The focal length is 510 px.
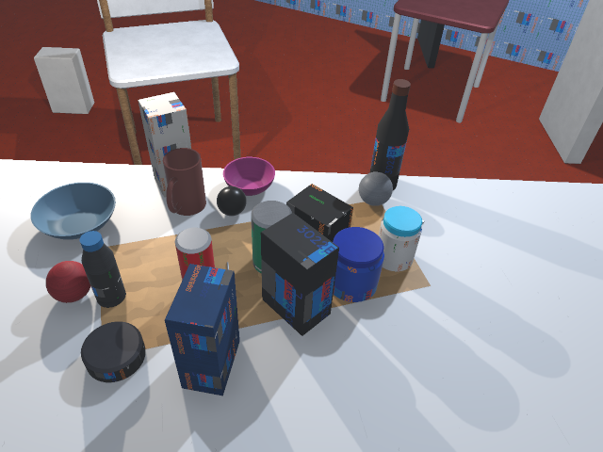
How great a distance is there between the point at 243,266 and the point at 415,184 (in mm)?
420

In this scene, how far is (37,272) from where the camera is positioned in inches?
33.92

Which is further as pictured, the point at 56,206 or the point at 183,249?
the point at 56,206

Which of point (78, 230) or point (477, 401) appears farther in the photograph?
point (78, 230)

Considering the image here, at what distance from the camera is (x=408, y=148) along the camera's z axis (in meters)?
2.245

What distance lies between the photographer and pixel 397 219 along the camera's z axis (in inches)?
33.09

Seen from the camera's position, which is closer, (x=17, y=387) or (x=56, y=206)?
(x=17, y=387)

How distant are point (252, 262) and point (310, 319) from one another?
0.545 ft

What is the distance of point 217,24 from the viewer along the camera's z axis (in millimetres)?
1997

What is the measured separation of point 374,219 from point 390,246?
145mm

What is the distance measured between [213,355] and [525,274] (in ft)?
1.889

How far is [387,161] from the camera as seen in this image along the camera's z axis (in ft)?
3.256

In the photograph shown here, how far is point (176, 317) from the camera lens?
0.608 m

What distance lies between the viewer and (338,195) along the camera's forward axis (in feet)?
3.398

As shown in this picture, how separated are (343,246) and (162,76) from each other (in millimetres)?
1171

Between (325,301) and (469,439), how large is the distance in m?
0.273

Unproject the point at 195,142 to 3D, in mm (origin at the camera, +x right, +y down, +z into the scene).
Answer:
(-460, -362, 2212)

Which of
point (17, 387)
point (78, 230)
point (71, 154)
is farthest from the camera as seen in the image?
point (71, 154)

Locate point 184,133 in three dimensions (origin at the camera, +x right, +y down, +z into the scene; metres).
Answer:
(-0.216, -0.171, 0.936)

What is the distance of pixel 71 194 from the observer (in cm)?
96.9

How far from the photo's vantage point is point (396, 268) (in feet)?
2.895

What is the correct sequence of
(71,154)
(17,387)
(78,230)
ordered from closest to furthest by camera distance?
(17,387), (78,230), (71,154)

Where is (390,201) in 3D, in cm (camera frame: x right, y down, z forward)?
(18.0, -5.1, 103.0)
